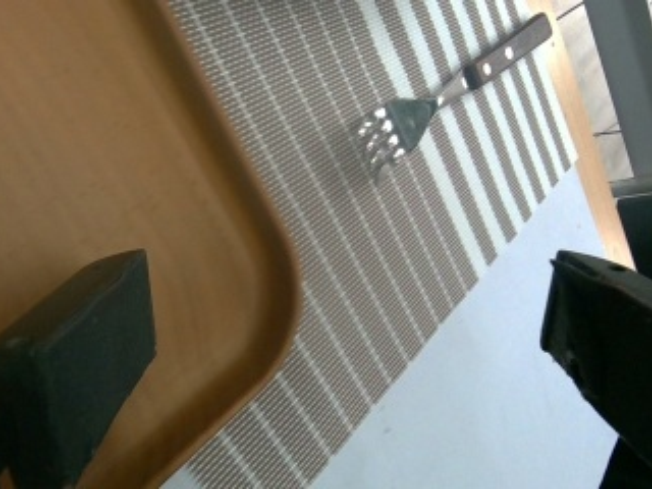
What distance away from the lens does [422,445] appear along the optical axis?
0.19 metres

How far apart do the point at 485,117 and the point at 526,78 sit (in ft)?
0.21

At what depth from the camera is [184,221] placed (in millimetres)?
123

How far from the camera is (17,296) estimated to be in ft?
0.32

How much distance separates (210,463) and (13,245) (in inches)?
3.18

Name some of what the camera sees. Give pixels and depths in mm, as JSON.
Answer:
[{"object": "fork", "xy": [447, 96], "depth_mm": 214}, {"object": "mat", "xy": [386, 245], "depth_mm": 181}]

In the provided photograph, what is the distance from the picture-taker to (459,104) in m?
0.22

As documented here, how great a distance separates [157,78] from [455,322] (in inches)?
6.34

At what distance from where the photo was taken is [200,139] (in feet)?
0.41

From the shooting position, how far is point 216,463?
5.13 inches

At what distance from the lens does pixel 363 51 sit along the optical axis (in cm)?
18.0

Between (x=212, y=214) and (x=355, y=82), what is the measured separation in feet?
0.28

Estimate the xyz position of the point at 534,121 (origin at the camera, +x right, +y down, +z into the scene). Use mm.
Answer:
(127, -76, 276)

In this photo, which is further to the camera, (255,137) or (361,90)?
(361,90)

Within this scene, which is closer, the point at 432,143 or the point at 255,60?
the point at 255,60

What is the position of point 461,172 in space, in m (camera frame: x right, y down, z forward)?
(0.066, -0.035, 0.219)

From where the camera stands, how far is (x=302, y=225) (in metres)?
0.15

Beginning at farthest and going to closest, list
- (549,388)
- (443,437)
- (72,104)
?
(549,388), (443,437), (72,104)
